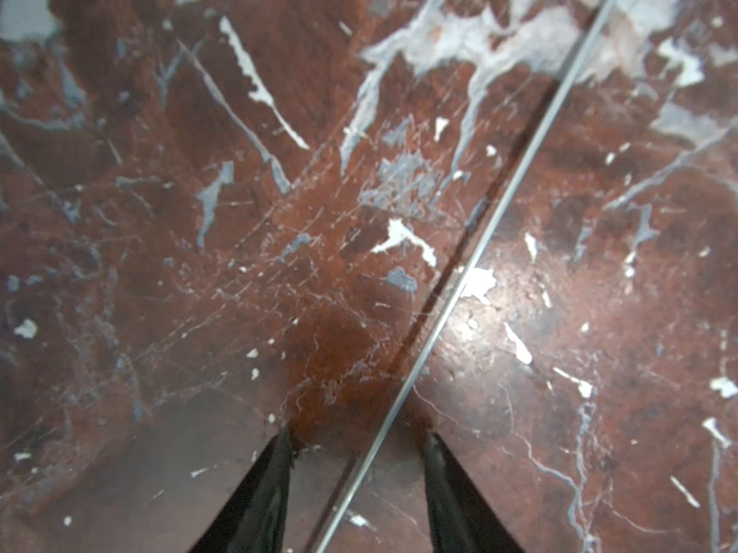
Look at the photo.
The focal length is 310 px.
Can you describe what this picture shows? A thin, straight, silvery rod lies across a shiny reddish-brown surface with white and grey markings, and two dark gripper fingertips reach in from the bottom edge.
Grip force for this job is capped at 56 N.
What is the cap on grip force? 56 N
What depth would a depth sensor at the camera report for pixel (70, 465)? It's roughly 0.095 m from the lens.
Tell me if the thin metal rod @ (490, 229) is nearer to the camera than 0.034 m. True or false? False.
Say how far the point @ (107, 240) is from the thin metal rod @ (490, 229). Looks like 0.101 m.
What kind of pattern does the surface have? Marble-like veins and patches
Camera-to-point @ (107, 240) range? It's roughly 0.080 m from the lens.
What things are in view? A thin silvery rod, a glossy reddish-brown surface and two dark gripper fingertips are in view.
